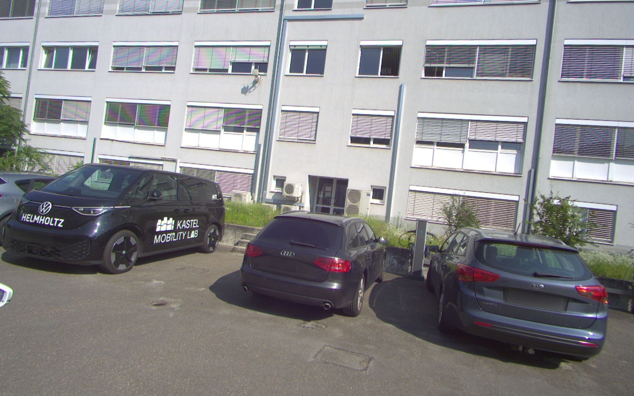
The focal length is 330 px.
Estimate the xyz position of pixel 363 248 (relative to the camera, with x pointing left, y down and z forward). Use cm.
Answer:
(-72, 63, 518)

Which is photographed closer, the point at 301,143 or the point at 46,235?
the point at 46,235

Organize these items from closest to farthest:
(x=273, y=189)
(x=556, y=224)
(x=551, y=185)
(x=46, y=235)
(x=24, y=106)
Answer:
(x=46, y=235) < (x=556, y=224) < (x=551, y=185) < (x=273, y=189) < (x=24, y=106)

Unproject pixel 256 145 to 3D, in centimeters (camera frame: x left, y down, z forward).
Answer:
(306, -291, 1603)

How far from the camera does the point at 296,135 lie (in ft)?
50.6

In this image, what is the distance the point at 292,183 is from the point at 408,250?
7.41m

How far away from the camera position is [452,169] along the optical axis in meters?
13.8

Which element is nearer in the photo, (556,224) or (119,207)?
(119,207)

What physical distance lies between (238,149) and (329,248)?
13.1 m

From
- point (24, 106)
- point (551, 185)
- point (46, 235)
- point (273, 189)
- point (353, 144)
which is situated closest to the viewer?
point (46, 235)

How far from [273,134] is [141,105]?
7.92 meters

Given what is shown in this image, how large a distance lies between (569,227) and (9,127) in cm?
2488

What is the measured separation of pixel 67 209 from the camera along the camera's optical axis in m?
5.15

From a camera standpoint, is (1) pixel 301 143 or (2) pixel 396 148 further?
(1) pixel 301 143

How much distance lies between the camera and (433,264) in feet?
23.6

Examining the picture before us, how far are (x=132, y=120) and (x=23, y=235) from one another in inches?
695

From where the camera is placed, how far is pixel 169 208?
672 cm

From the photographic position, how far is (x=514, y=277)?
3697 mm

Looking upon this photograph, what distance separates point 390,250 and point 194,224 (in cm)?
505

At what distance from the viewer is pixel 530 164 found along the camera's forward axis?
510 inches

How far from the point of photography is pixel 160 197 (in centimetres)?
630

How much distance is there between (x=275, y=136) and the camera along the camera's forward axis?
51.1 feet

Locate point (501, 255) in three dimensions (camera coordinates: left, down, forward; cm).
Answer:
(-217, 56, 388)
